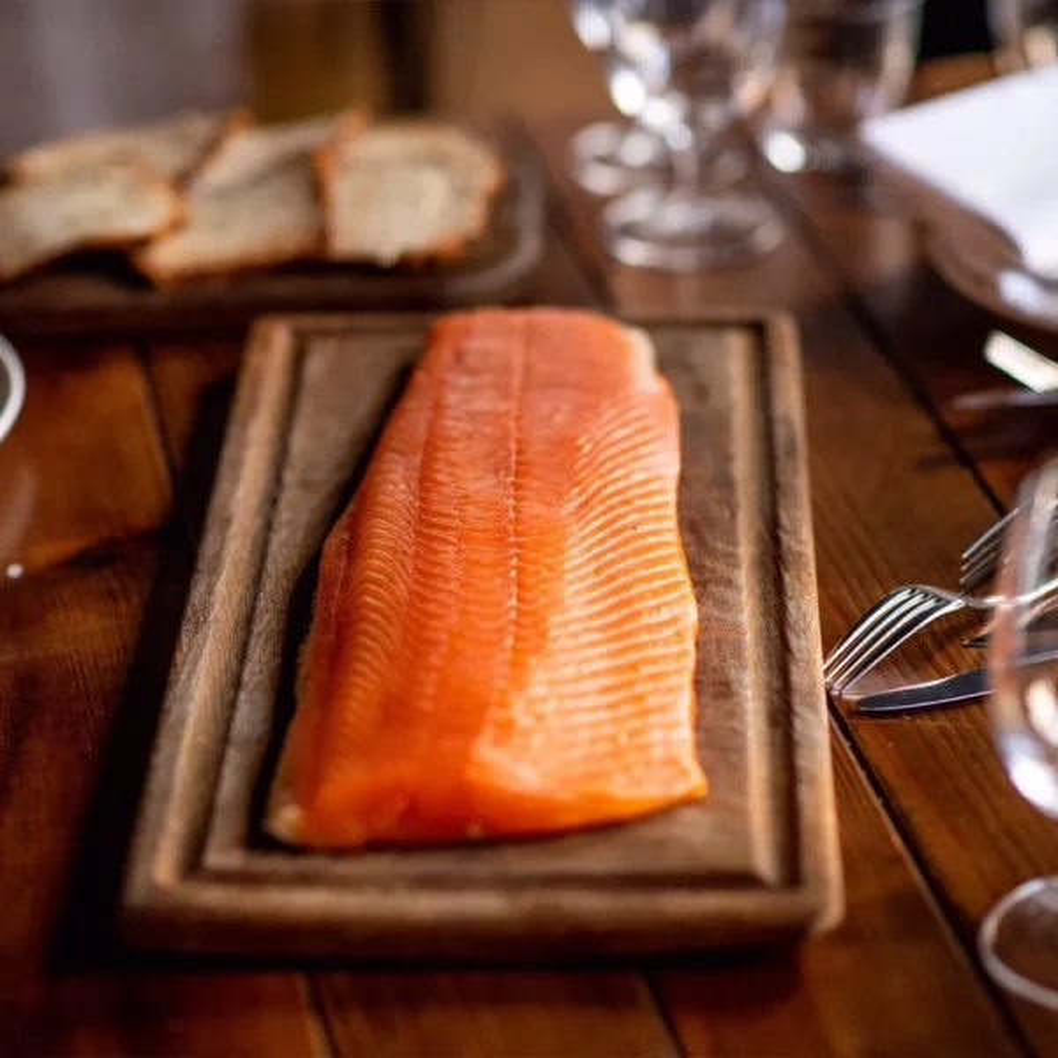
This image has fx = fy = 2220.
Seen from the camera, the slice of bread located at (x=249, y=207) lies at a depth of 126.6cm.
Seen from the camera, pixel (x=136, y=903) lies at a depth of 84.8cm.
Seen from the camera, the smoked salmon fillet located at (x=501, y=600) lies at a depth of 92.9cm.
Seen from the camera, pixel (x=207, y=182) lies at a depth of 131.3cm.
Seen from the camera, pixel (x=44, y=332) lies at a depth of 119.4cm.
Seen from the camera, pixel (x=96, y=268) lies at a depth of 123.0cm.
